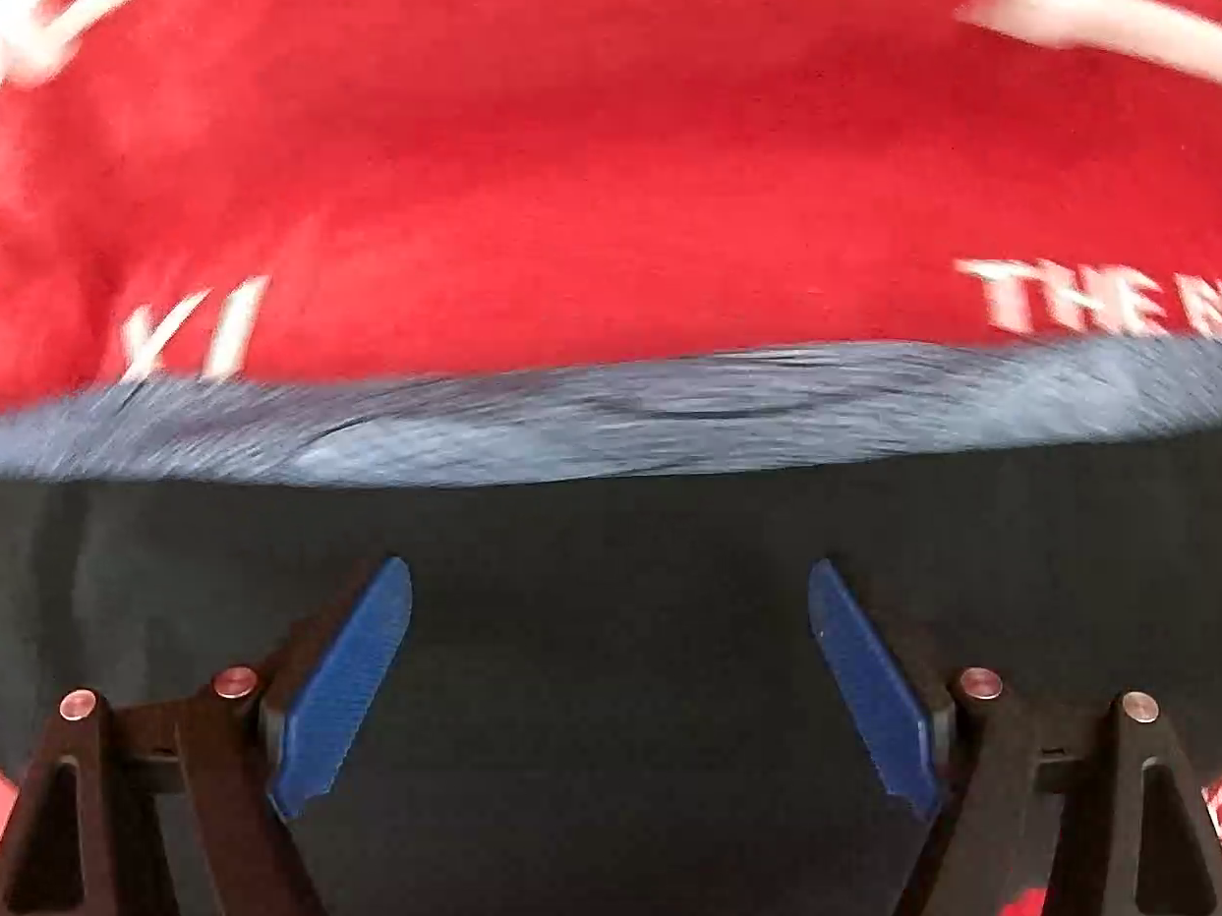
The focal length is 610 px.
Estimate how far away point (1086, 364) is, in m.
0.15
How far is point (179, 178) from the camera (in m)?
0.18
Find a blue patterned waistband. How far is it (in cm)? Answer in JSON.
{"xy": [605, 413], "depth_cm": 17.3}
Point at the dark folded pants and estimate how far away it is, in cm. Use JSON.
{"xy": [605, 541], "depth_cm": 16.4}
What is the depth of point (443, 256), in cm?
21.3
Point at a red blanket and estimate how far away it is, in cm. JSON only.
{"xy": [554, 70], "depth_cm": 16.1}
